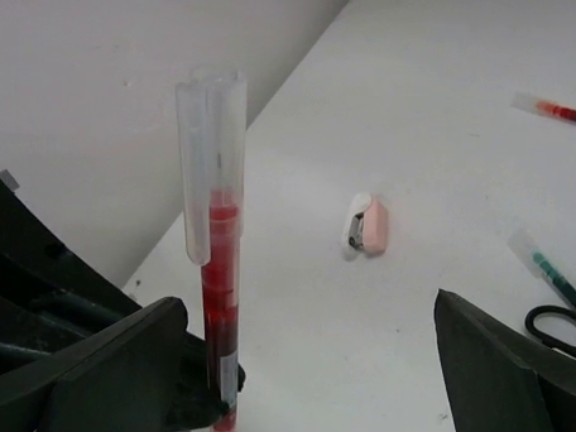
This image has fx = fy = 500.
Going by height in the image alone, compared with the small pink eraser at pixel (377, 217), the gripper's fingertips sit lower.
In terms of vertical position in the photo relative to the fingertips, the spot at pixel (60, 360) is further down.
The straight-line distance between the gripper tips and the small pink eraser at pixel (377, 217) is 35.8 cm.
